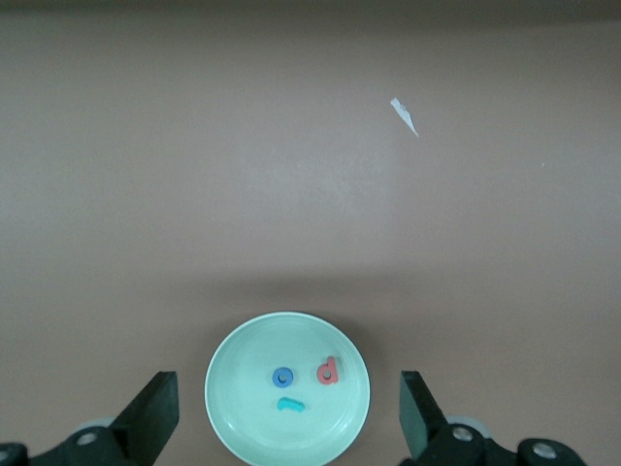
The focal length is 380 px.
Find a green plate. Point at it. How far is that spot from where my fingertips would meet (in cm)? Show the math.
Where the fingertips would meet: pixel (289, 379), depth ≈ 16.4 cm
Green plate: pixel (303, 419), depth ≈ 46.9 cm
Ahead = object depth − fingertip depth = 46.9 − 16.4 = 30.5 cm
Right of the fingertips ≈ -0.3 cm
Down from the fingertips ≈ 16.7 cm
Distance = √(ahead² + right² + down²) = √(30.5² + (-0.3)² + 16.7²) = 34.8 cm
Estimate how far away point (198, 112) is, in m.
0.461
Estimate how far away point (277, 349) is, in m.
0.467
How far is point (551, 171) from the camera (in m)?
0.466
